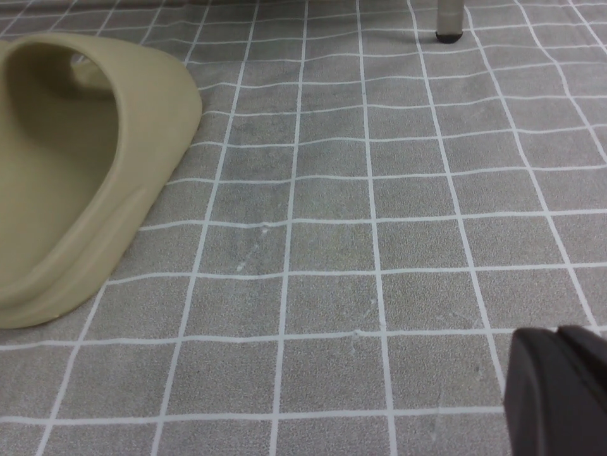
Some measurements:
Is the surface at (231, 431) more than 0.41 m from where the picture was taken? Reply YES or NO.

NO

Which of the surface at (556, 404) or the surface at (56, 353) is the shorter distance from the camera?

The surface at (556, 404)

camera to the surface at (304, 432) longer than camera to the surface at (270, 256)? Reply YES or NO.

NO

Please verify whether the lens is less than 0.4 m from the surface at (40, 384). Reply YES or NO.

YES

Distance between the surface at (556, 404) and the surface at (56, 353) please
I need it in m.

0.257 m

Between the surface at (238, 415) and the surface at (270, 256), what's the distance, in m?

0.099 m

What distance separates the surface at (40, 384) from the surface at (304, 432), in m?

0.129 m

